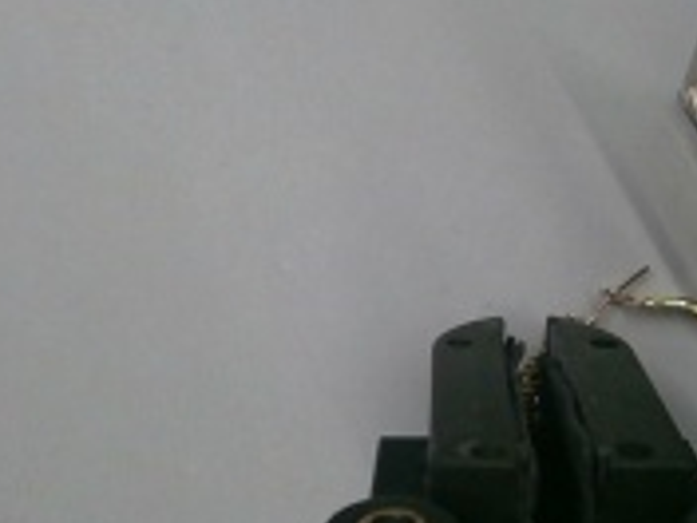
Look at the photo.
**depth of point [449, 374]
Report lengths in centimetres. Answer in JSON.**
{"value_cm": 8.4}

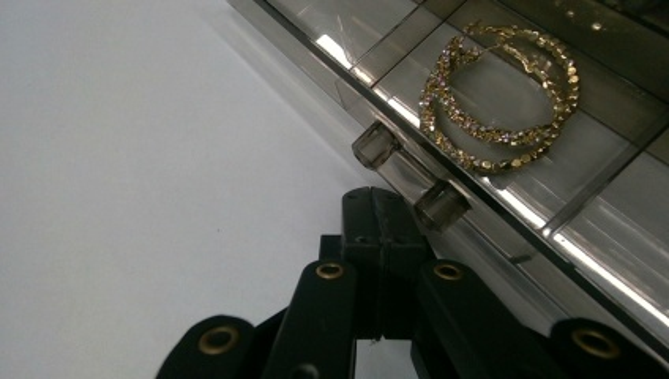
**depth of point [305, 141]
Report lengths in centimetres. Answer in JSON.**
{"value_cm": 12.4}

